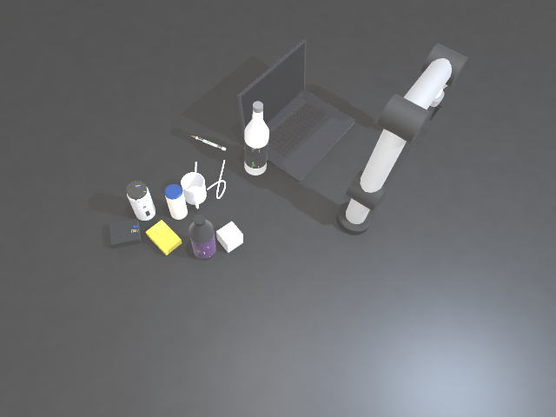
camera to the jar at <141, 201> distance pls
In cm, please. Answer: 125
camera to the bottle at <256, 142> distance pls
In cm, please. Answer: 132
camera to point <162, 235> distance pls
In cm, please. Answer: 130
